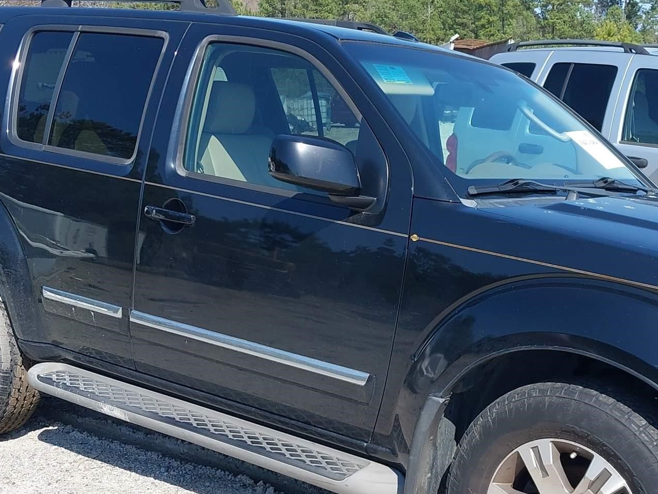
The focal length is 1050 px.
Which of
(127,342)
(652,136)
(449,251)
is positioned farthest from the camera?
(652,136)

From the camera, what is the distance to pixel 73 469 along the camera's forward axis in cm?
500

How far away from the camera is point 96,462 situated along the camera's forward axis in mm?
5101

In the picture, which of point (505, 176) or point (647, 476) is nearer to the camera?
point (647, 476)

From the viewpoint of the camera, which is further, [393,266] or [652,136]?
[652,136]

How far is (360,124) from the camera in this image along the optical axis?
12.7ft

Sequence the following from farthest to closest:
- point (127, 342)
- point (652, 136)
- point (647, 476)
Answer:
point (652, 136) → point (127, 342) → point (647, 476)

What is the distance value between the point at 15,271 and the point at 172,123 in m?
1.14

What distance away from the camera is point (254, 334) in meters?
4.00

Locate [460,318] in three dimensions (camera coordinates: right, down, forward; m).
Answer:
(0.43, 0.23, 3.43)

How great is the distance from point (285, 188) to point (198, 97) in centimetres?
66

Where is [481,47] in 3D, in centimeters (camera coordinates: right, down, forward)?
(154, -200, 1062)

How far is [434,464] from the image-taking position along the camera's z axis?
11.6ft

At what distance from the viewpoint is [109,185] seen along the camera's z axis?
451cm

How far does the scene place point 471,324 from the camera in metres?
3.39

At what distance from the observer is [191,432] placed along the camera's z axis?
4.13 metres

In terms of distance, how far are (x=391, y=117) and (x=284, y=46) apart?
2.21 feet

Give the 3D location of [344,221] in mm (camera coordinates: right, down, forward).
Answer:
(56, -90, 3758)

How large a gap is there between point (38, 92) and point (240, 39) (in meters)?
1.16

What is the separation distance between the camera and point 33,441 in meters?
5.39

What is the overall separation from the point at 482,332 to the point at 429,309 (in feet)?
0.79

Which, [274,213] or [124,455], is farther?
[124,455]

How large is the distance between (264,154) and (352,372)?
98 cm
